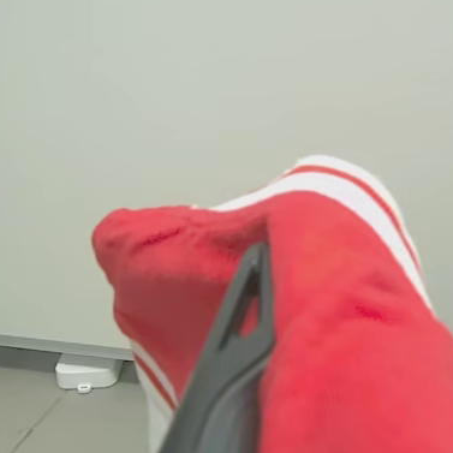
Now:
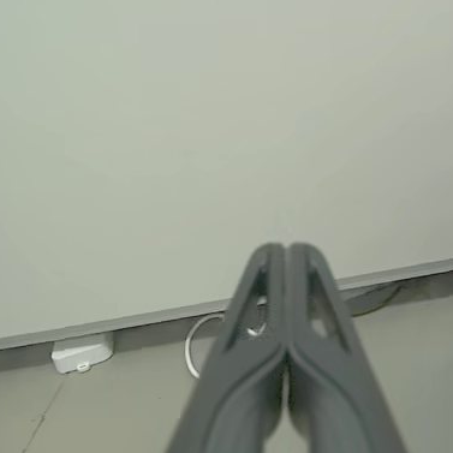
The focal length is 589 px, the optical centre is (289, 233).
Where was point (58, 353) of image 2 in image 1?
[62, 367]
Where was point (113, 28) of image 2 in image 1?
[214, 66]
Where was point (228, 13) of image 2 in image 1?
[336, 82]
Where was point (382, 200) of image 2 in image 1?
[441, 308]
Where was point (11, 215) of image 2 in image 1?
[58, 220]
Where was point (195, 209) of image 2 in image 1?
hidden
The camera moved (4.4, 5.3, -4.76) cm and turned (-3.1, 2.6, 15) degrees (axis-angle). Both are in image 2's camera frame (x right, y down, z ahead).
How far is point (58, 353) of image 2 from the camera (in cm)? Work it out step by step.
In image 1: (62, 367)
Lens distortion: small
Corrected for the turn = (62, 367) rotated by (3.1, -2.6, -15) degrees = (73, 394)
Shift in y = 394 − 353 = 41 px
Pixels from centre = 394 − 233 = 161 px
Depth = (focal length × move down − pixels from centre × move ahead) ÷ shift = (589 × 5.3 − 161 × (-4.76)) ÷ 41 = (3121.7 − (-766.36)) ÷ 41 = 3888.06 ÷ 41 = 94.8 cm
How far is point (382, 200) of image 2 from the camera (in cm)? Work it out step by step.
In image 1: (441, 308)
Lens distortion: small
Corrected for the turn = (441, 308) rotated by (3.1, -2.6, -15) degrees = (422, 238)
Shift in x = 422 − 382 = 40 px
Pixels from centre = 422 − 289 = 133 px
Depth = (focal length × move right − pixels from centre × move ahead) ÷ shift = (589 × 4.4 − 133 × (-4.76)) ÷ 40 = (2591.6 − (-633.08)) ÷ 40 = 3224.68 ÷ 40 = 80.6 cm
